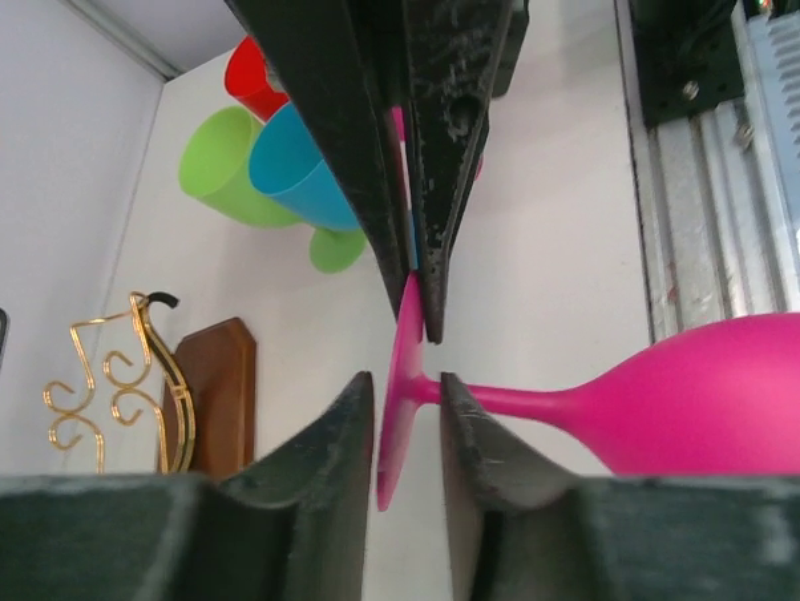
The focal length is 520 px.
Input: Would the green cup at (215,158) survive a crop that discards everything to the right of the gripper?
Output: Yes.
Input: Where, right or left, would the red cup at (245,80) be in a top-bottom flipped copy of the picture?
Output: Left.
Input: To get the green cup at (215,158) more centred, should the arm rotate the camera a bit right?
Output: No.
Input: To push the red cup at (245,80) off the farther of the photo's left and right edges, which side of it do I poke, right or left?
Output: Left.
